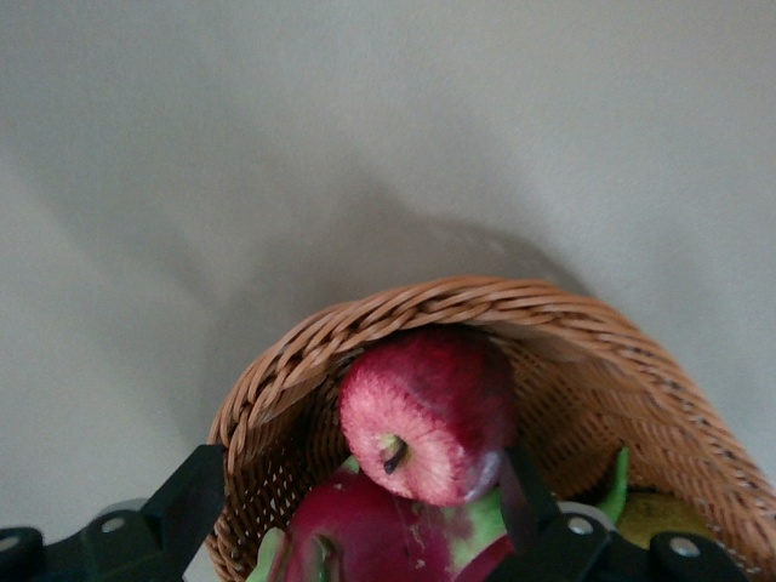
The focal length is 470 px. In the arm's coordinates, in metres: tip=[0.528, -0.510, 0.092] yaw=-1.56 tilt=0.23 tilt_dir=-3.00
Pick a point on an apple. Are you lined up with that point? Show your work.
Apple: pixel (427, 411)
Where the gripper would land: (363, 432)
Error right in the image ≈ 0.024 m
Error up in the image ≈ 0.016 m
Image right, in the arm's axes = (cos(yaw), sin(yaw)) = (cos(-1.56), sin(-1.56)) = (0.011, -1.000)
Image up, in the arm's axes = (-sin(yaw), cos(yaw)) = (1.000, 0.011)
Move = error right × image right + error up × image up = 0.024 × (0.011, -1.000) + 0.016 × (1.000, 0.011) = (0.016, -0.024) m
Goal = tip + move = (0.528, -0.510) + (0.016, -0.024) = (0.544, -0.534) m
Length of the move = √(0.016² + (-0.024)²) = 0.029 m
Lined up (within 0.02 m)? 0.029 ≥ 0.02, so no
